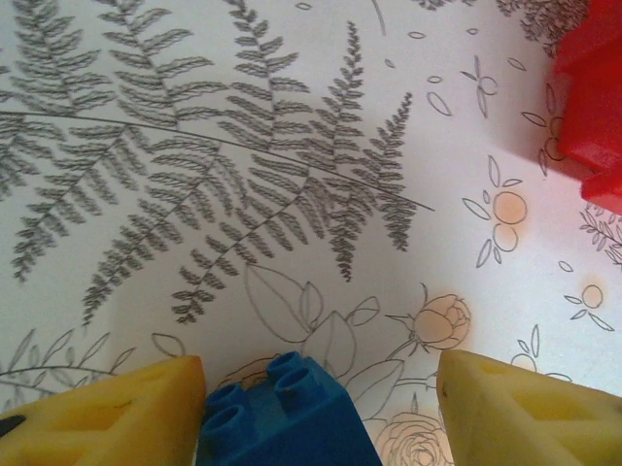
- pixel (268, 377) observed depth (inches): 3.7
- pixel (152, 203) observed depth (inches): 3.9
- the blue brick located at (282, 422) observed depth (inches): 2.9
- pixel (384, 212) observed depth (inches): 4.4
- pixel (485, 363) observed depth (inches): 3.2
